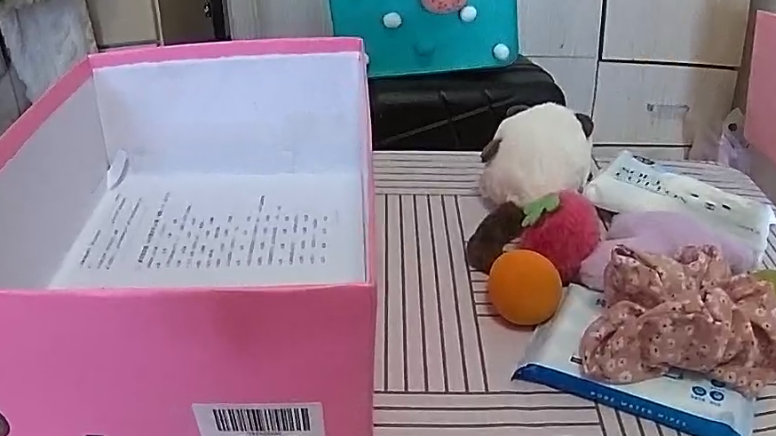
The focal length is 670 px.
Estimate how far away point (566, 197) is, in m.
0.361
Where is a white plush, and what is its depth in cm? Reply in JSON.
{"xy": [538, 155], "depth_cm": 40.9}
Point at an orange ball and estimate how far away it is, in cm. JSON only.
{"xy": [523, 288], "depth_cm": 34.2}
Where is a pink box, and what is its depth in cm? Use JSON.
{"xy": [153, 267], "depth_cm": 40.8}
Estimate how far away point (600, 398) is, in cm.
30.3
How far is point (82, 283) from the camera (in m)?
0.400
